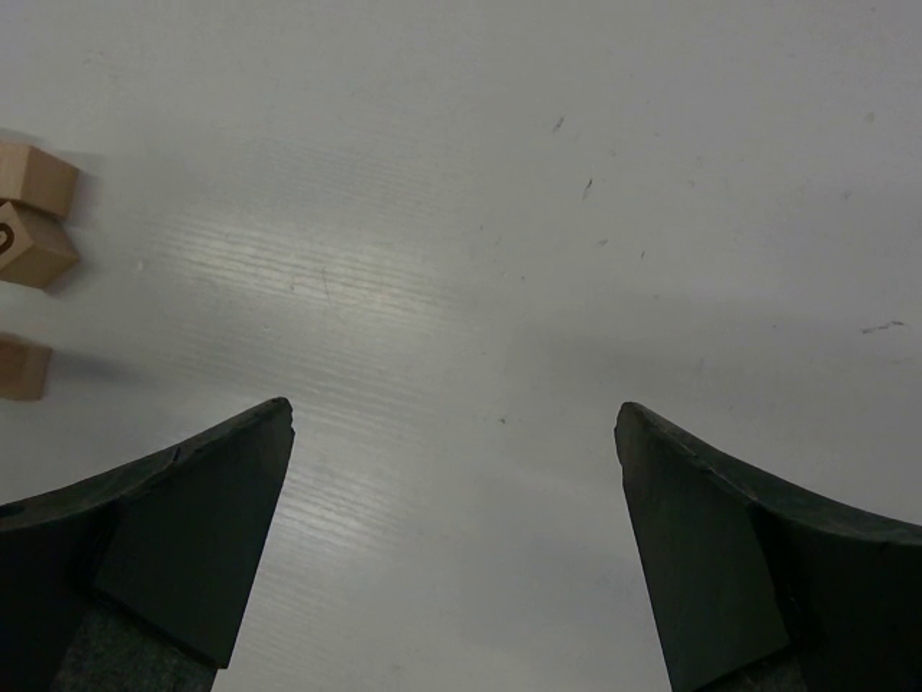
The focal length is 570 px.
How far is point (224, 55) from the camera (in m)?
0.310
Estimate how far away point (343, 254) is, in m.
0.291
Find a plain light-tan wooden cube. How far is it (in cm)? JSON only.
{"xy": [23, 361], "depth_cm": 29.3}
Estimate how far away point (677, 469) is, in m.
0.105
